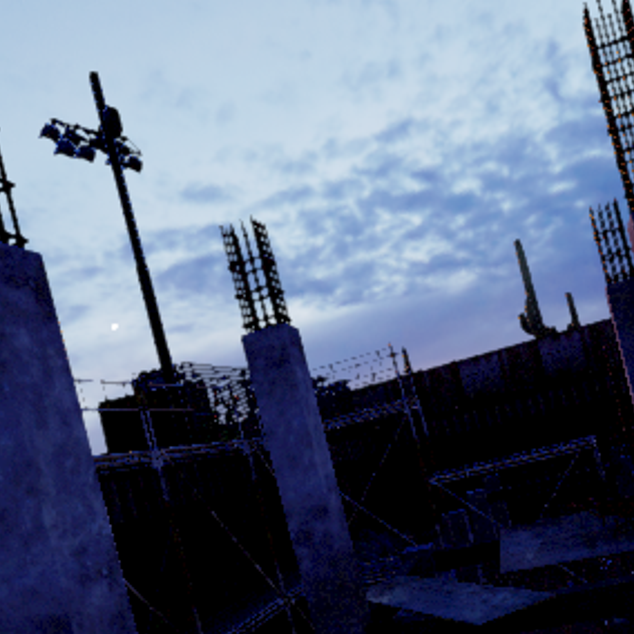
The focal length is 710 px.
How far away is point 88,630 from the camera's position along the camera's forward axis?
173 inches

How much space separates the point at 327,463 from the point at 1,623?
5431mm

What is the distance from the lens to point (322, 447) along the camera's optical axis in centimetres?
947

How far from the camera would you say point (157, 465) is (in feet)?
44.1

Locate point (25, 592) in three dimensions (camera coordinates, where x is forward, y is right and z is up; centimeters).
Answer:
(441, -183, -176)

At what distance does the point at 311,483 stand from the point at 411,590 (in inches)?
111

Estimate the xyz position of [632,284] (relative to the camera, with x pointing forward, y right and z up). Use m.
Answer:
(12.73, 5.69, 0.50)

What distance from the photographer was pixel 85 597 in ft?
14.7

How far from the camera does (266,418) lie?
369 inches

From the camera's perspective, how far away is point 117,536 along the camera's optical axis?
14358 mm

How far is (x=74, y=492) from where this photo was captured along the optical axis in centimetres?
476

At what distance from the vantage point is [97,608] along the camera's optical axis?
14.9 ft

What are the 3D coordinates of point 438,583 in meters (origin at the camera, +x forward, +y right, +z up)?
(10.31, 1.86, -4.14)

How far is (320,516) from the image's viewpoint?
898cm
